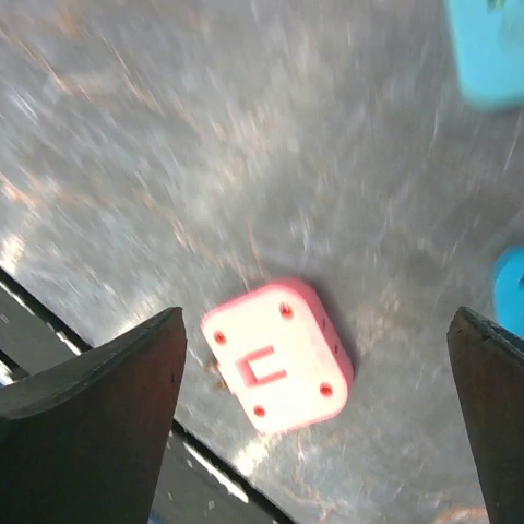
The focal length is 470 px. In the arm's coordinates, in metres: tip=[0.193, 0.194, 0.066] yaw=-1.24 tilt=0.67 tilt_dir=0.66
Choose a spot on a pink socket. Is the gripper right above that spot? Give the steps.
Pink socket: pixel (271, 333)
Where the gripper would land: (352, 267)
Offset right in the picture ≈ -0.033 m
Offset up in the picture ≈ -0.029 m
Picture right, in the arm's axes = (cos(yaw), sin(yaw)) = (cos(-1.24), sin(-1.24)) = (0.325, -0.946)
Picture up, in the arm's axes = (-sin(yaw), cos(yaw)) = (0.946, 0.325)
Move = offset right × picture right + offset up × picture up = -0.033 × (0.325, -0.946) + (-0.029) × (0.946, 0.325) = (-0.038, 0.022) m
Target = tip + move = (0.193, 0.194) + (-0.038, 0.022) = (0.155, 0.216) m
Length of the move = √((-0.038)² + 0.022²) = 0.044 m
Lined up (within 0.02 m)? 0.044 ≥ 0.02, so no
